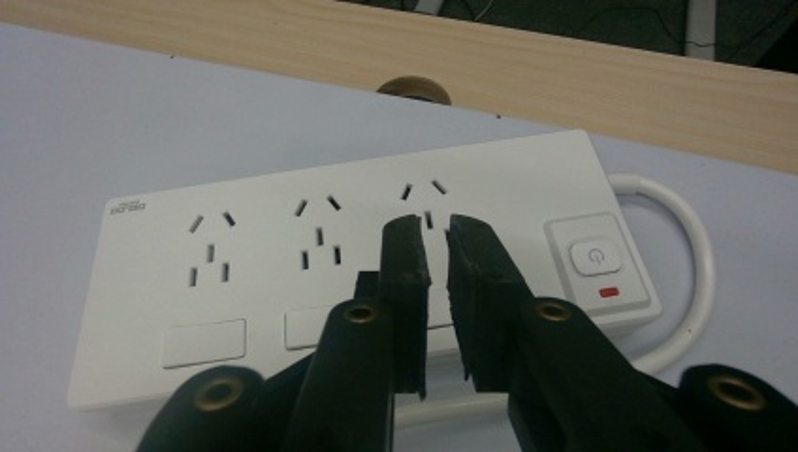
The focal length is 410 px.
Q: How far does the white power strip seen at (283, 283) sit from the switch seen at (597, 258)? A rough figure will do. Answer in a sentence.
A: From the switch to the white power strip it is 12 cm.
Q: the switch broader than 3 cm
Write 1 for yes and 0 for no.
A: 0
